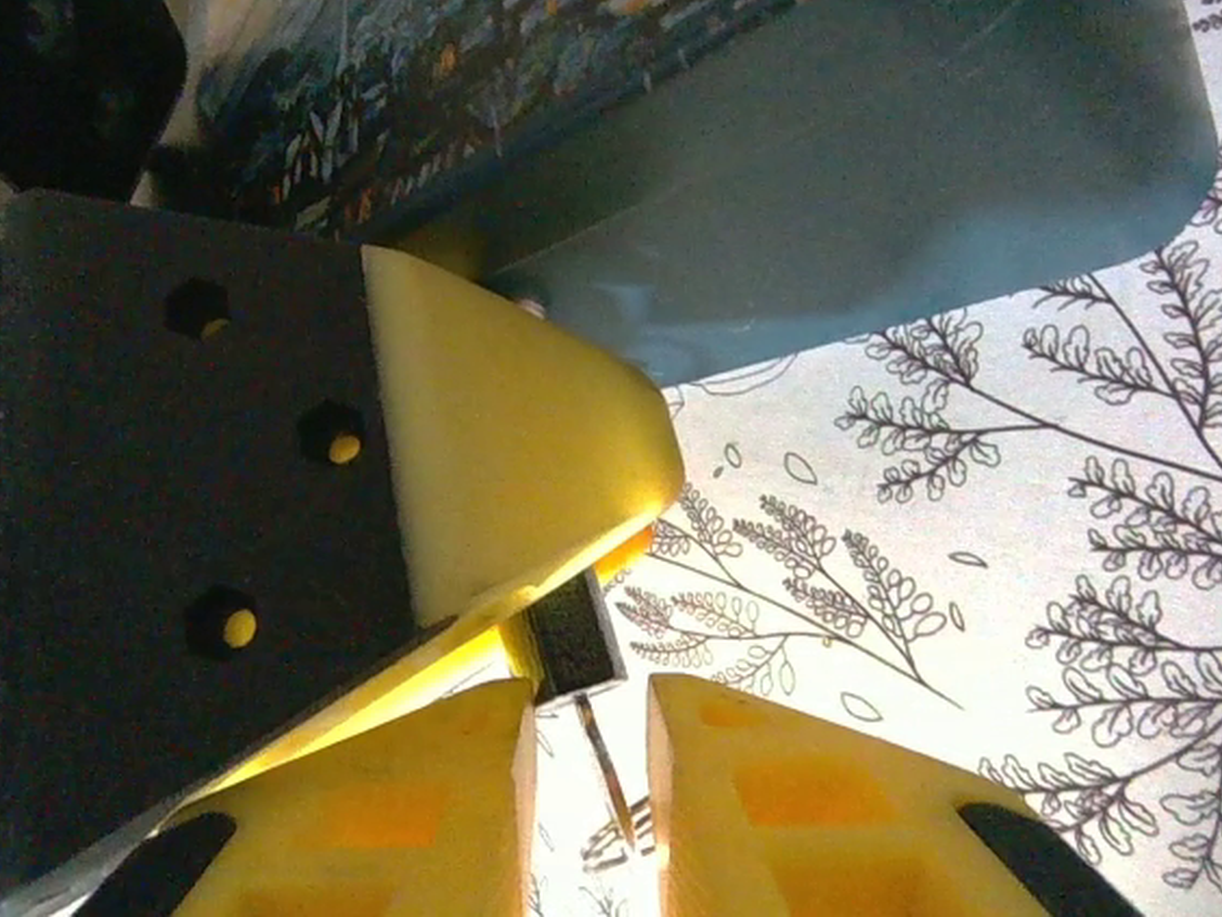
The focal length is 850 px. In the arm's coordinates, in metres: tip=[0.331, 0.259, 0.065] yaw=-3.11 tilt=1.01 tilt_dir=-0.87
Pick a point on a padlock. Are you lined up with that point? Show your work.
Padlock: at (575, 634)
Spot straight below the gripper: (591, 718)
Offset right in the image ~ 0.001 m
Offset up in the image ~ 0.009 m
Image right, in the arm's axes = (cos(yaw), sin(yaw)) = (cos(-3.11), sin(-3.11)) = (-1.000, -0.032)
Image up, in the arm's axes = (-sin(yaw), cos(yaw)) = (0.032, -1.000)
Move = offset right * image right + offset up * image up = 0.001 * (-1.000, -0.032) + 0.009 * (0.032, -1.000) = (-0.001, -0.009) m
New position = tip + move = (0.331, 0.259) + (-0.001, -0.009) = (0.330, 0.250) m
Distance to move = sqrt((-0.001)**2 + (-0.009)**2) = 0.009 m
Lined up (within 0.02 m)? 0.009 < 0.02, so yes
